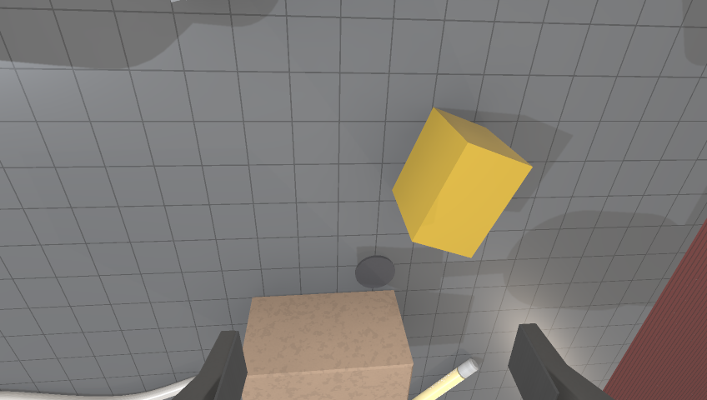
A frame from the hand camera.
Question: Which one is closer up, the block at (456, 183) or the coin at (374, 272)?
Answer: Should be the block.

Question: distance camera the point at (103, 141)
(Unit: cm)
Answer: That's 14.2 cm.

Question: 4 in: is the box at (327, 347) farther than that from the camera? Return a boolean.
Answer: true

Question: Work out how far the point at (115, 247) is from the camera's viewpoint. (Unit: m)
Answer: The point at (115, 247) sits about 0.166 m away.

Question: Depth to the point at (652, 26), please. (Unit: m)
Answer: I'd estimate 0.140 m.

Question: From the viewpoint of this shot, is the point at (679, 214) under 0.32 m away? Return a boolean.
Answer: true

